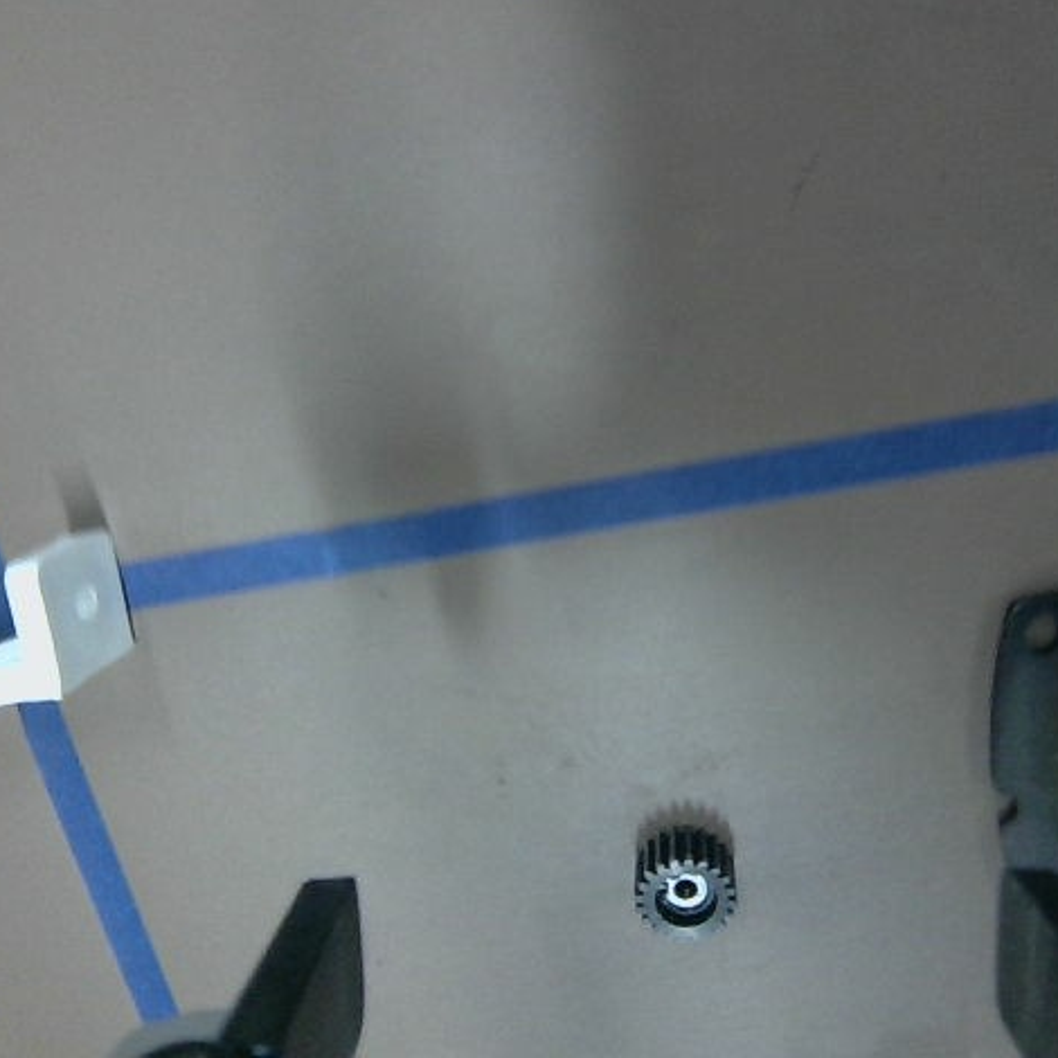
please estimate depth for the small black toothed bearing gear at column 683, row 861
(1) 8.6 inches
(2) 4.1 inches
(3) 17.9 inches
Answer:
(1) 8.6 inches
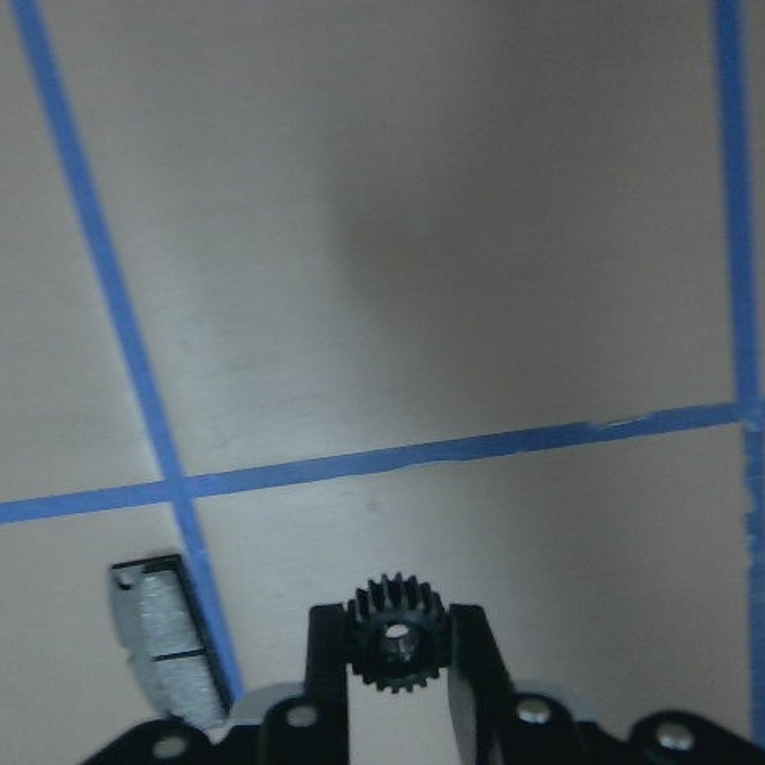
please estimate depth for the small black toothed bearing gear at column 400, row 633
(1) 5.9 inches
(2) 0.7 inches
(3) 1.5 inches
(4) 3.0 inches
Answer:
(1) 5.9 inches
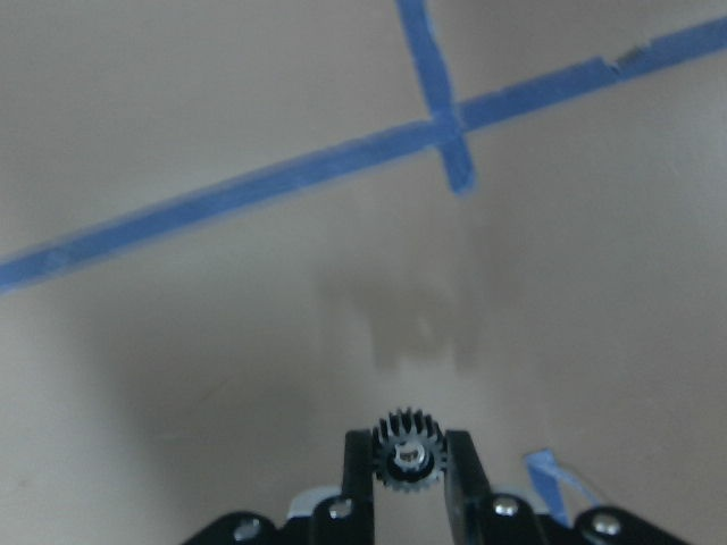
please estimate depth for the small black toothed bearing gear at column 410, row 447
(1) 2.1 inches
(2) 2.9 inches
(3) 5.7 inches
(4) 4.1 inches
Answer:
(3) 5.7 inches
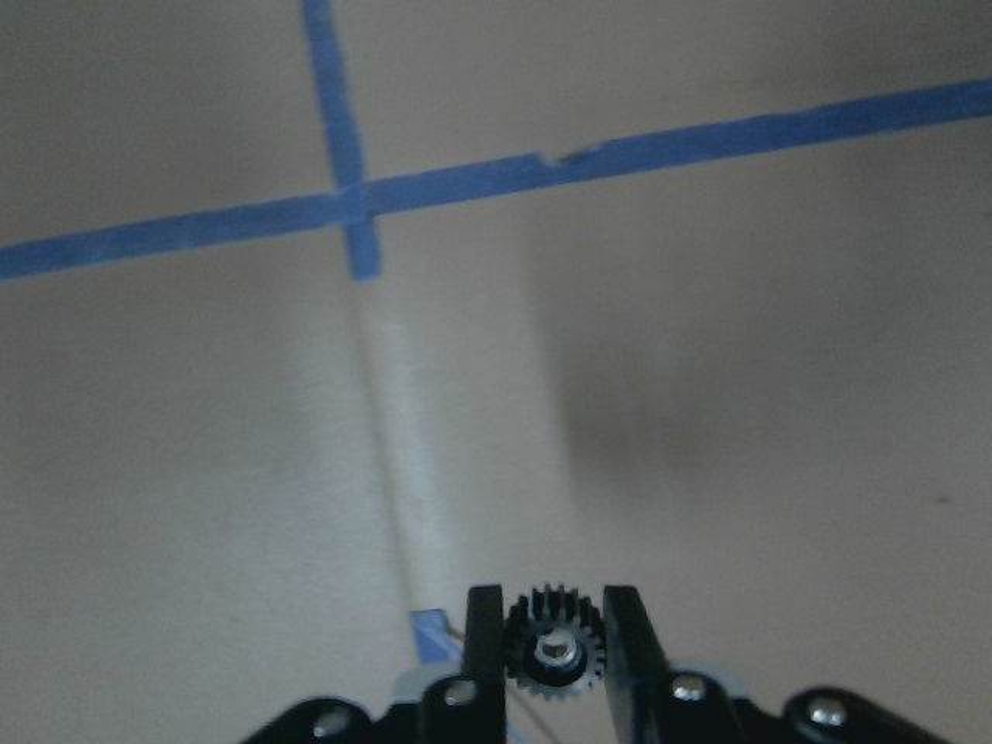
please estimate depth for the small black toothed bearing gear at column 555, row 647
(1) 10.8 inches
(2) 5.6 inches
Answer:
(2) 5.6 inches
